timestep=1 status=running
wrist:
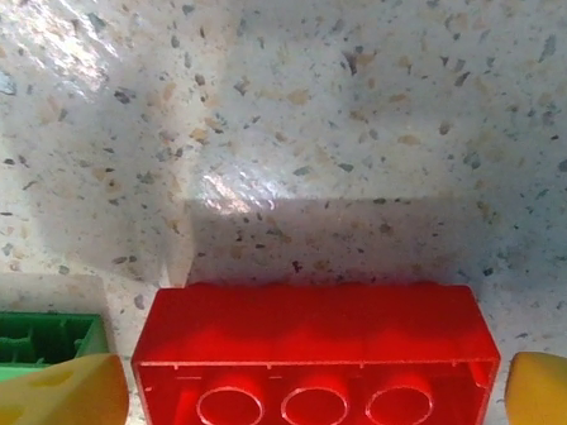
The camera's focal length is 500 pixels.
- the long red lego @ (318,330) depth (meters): 0.092
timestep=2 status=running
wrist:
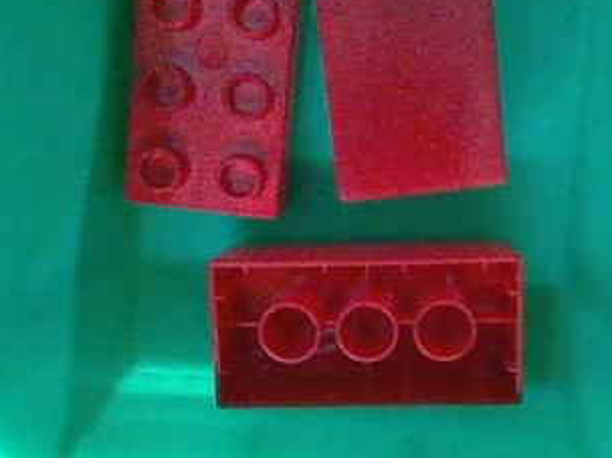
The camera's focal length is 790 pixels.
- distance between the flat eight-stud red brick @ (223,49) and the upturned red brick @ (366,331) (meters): 0.063
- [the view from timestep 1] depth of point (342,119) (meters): 0.087
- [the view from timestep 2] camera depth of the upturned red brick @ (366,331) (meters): 0.163
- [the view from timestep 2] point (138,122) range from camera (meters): 0.163
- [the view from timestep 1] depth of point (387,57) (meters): 0.081
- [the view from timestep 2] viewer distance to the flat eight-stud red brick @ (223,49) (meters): 0.158
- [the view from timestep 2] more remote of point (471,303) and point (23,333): point (471,303)
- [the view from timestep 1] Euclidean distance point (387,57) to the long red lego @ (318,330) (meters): 0.050
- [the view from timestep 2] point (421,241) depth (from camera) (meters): 0.179
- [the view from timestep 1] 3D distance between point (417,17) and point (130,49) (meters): 0.047
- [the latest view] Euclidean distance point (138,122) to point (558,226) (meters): 0.093
